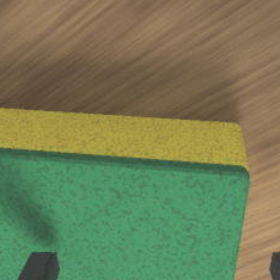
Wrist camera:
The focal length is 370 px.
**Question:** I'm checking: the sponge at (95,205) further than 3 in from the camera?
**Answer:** Yes.

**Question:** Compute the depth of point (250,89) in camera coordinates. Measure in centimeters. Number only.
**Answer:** 14.0

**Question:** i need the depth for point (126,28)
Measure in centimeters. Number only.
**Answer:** 13.6

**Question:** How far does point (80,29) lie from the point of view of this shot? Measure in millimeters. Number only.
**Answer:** 140

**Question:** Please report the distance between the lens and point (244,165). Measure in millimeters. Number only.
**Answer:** 121

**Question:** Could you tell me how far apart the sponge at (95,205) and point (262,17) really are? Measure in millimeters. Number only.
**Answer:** 88

